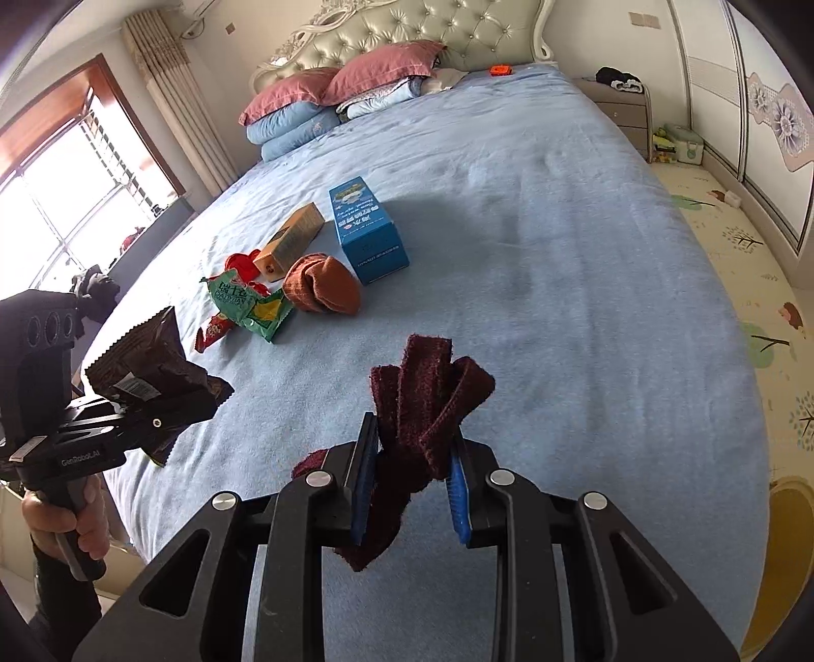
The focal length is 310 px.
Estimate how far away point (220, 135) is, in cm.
168.4
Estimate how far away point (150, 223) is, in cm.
151.3
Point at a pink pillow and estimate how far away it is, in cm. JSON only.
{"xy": [306, 86], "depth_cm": 116.8}
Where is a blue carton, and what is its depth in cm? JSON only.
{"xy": [366, 230], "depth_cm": 23.8}
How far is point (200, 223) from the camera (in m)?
1.128
